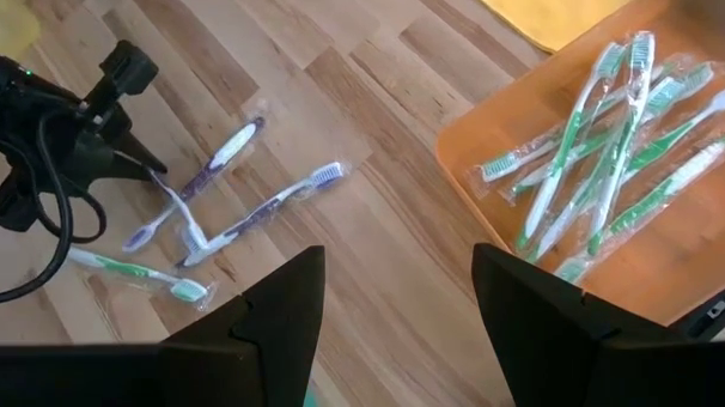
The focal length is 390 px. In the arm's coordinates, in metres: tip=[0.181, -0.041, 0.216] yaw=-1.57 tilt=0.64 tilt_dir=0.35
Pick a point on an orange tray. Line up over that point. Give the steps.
Orange tray: pixel (678, 262)
Where the gripper would land: (448, 275)
Gap right in the image ≈ 0.175 m
Gap up in the image ≈ 0.010 m
Image right, in the arm's axes = (cos(yaw), sin(yaw)) = (cos(-1.57), sin(-1.57)) = (0.001, -1.000)
Image up, in the arm's axes = (-sin(yaw), cos(yaw)) = (1.000, 0.001)
Move = gap right × image right + gap up × image up = 0.175 × (0.001, -1.000) + 0.010 × (1.000, 0.001) = (0.010, -0.175) m
Target = tip + move = (0.181, -0.041) + (0.010, -0.175) = (0.191, -0.216) m
Distance to move = √(0.010² + (-0.175)²) = 0.175 m
Lined up before the move (within 0.02 m)? 0.175 ≥ 0.02, so no
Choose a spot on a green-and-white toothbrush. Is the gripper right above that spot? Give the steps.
Green-and-white toothbrush: pixel (631, 219)
Where the gripper would land: (448, 275)
Gap right in the image ≈ 0.144 m
Gap up in the image ≈ 0.043 m
Image right, in the arm's axes = (cos(yaw), sin(yaw)) = (cos(-1.57), sin(-1.57)) = (0.001, -1.000)
Image up, in the arm's axes = (-sin(yaw), cos(yaw)) = (1.000, 0.001)
Move = gap right × image right + gap up × image up = 0.144 × (0.001, -1.000) + 0.043 × (1.000, 0.001) = (0.043, -0.144) m
Target = tip + move = (0.181, -0.041) + (0.043, -0.144) = (0.224, -0.185) m
Distance to move = √(0.043² + (-0.144)²) = 0.150 m
Lined up (within 0.02 m)? 0.150 ≥ 0.02, so no
